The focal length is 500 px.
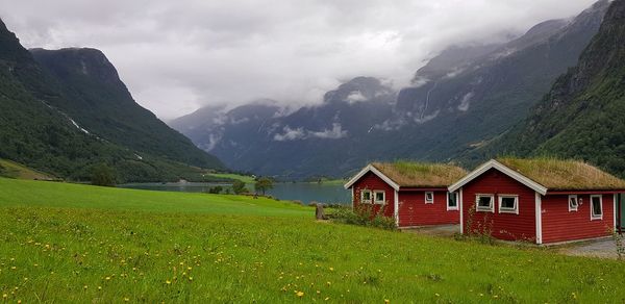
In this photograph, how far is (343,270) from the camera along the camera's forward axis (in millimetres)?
11773

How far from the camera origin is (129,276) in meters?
8.30

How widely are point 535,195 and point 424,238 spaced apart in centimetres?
869

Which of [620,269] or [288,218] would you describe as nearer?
[620,269]

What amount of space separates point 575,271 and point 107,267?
12.8 meters

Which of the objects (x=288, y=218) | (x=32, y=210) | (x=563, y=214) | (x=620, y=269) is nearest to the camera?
(x=620, y=269)

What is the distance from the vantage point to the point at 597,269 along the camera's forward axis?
15.6 m

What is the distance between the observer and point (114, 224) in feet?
61.7

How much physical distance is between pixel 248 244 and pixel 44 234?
5.67 metres

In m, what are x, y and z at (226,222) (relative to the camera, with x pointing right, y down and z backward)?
(-4.49, 3.68, -26.39)

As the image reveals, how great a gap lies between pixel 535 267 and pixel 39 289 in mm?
13547

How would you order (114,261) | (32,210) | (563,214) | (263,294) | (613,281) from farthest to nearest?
(563,214)
(32,210)
(613,281)
(114,261)
(263,294)

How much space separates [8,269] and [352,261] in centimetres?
810

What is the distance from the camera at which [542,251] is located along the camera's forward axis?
2456 centimetres

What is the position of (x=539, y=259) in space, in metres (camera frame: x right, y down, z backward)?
(7.98, 3.80, -17.77)

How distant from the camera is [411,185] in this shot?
38625 mm

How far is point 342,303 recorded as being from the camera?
25.7 feet

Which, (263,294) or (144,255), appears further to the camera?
(144,255)

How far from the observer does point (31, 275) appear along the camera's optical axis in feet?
26.1

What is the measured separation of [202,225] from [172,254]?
10.5 m

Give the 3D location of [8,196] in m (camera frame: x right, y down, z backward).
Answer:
(-23.00, 3.35, -38.22)

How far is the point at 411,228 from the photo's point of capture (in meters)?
38.5

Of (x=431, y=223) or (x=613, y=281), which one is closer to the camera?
(x=613, y=281)
